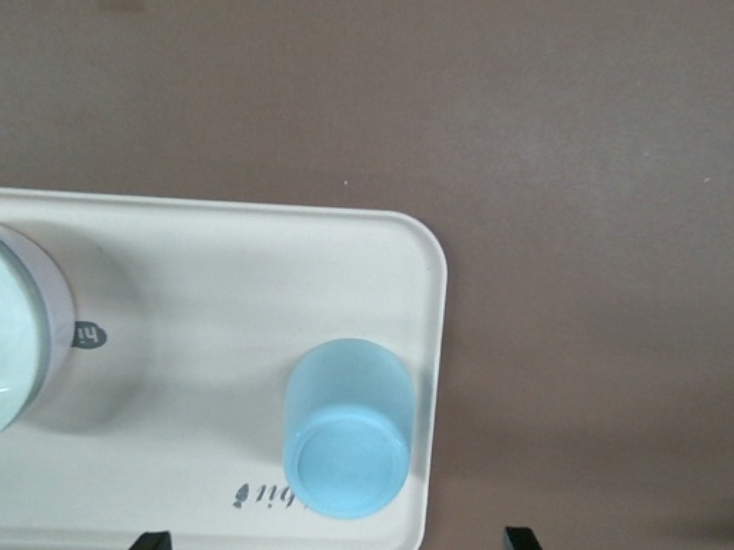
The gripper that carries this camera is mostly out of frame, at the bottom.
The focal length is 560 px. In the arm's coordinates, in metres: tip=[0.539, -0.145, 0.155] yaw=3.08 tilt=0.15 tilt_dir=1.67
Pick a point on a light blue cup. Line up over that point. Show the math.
Light blue cup: pixel (350, 398)
Where the gripper would land: (347, 429)
Error right in the picture ≈ 0.002 m
Error up in the picture ≈ 0.010 m
Picture right, in the arm's axes = (cos(yaw), sin(yaw)) = (cos(3.08), sin(3.08)) = (-0.998, 0.062)
Picture up, in the arm's axes = (-sin(yaw), cos(yaw)) = (-0.062, -0.998)
Move = error right · picture right + error up · picture up = 0.002 · (-0.998, 0.062) + 0.010 · (-0.062, -0.998) = (-0.003, -0.010) m
Goal = tip + move = (0.539, -0.145) + (-0.003, -0.010) = (0.536, -0.155) m
Distance to move = √((-0.003)² + (-0.010)²) = 0.010 m
Already lined up (within 0.02 m)? 0.010 < 0.02, so yes
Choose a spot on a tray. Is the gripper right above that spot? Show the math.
Tray: pixel (203, 297)
Where the gripper would land: (347, 429)
Error right in the picture ≈ -0.079 m
Error up in the picture ≈ 0.045 m
Picture right, in the arm's axes = (cos(yaw), sin(yaw)) = (cos(3.08), sin(3.08)) = (-0.998, 0.062)
Picture up, in the arm's axes = (-sin(yaw), cos(yaw)) = (-0.062, -0.998)
Move = error right · picture right + error up · picture up = -0.079 · (-0.998, 0.062) + 0.045 · (-0.062, -0.998) = (0.076, -0.050) m
Goal = tip + move = (0.539, -0.145) + (0.076, -0.050) = (0.615, -0.195) m
Distance to move = √(0.076² + (-0.050)²) = 0.091 m
Lined up (within 0.02 m)? 0.091 ≥ 0.02, so no
